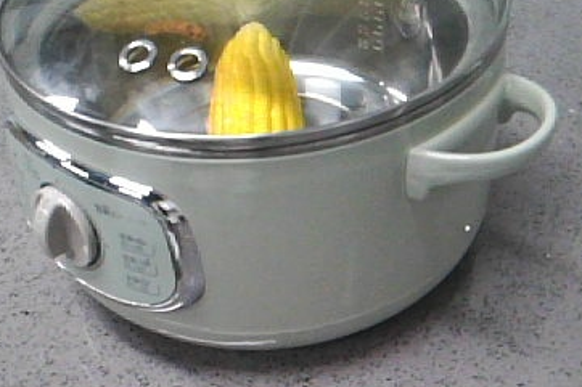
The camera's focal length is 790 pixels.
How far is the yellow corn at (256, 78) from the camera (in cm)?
42.4
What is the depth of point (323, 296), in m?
0.354
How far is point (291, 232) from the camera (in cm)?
32.4
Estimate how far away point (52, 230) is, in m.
0.350
